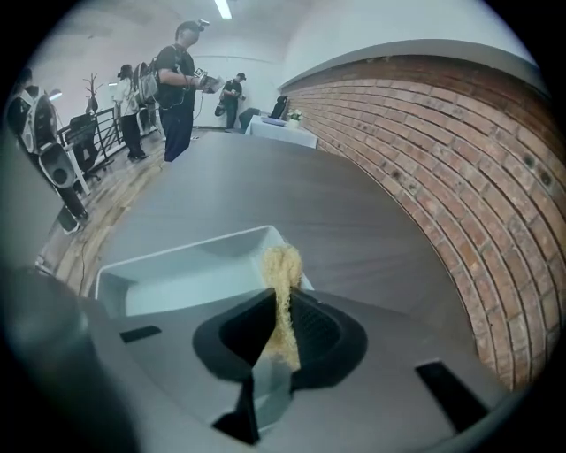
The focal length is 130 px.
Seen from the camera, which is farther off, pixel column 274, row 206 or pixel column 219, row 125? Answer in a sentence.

It's pixel column 219, row 125.

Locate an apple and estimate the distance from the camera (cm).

This photo doesn't show any apple.

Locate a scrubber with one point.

column 283, row 287

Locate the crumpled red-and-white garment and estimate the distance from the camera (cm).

I don't see any crumpled red-and-white garment in this image.

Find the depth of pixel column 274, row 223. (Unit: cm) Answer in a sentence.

It's 21.4 cm away.

